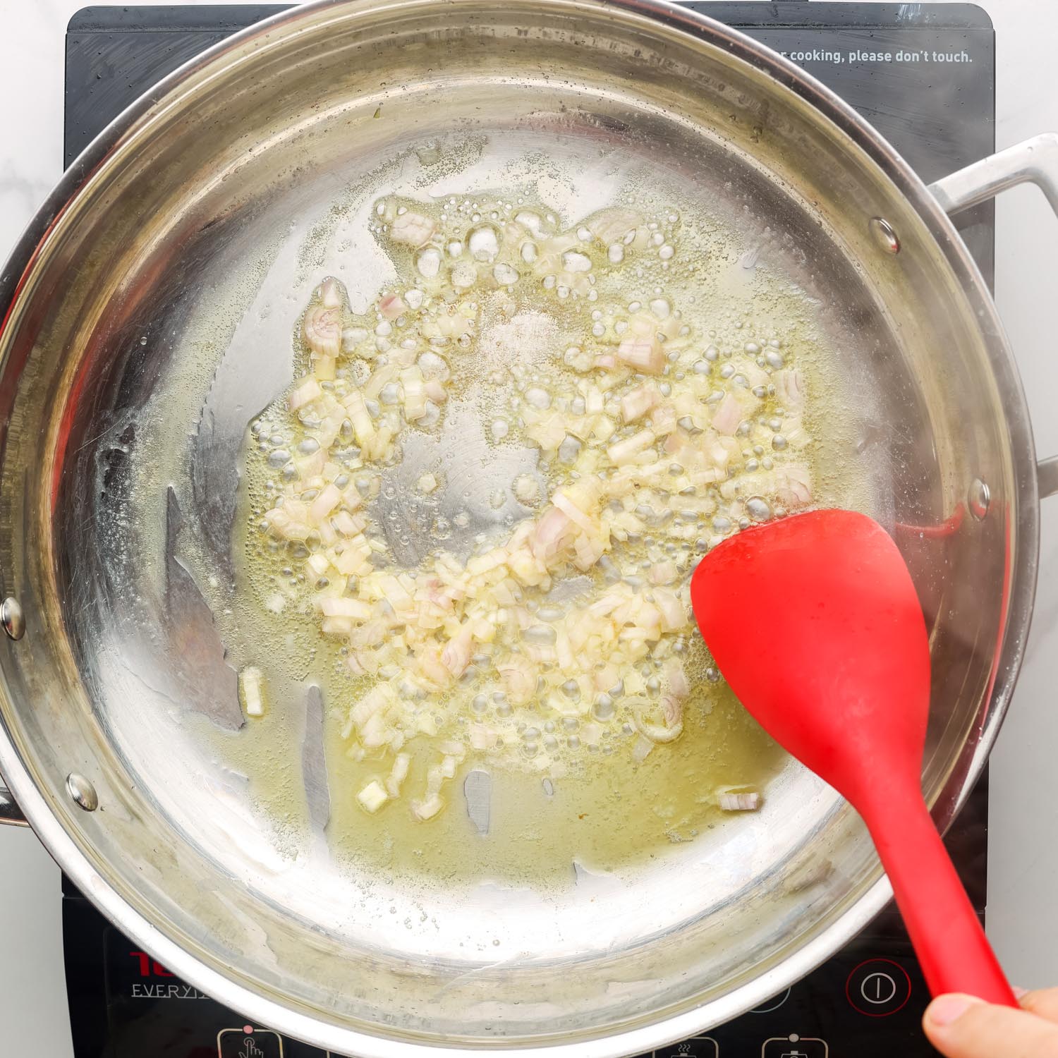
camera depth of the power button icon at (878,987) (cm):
38
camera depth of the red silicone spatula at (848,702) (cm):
35
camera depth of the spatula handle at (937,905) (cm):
31
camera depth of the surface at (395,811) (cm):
42
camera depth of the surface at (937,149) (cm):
39
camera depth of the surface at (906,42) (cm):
38
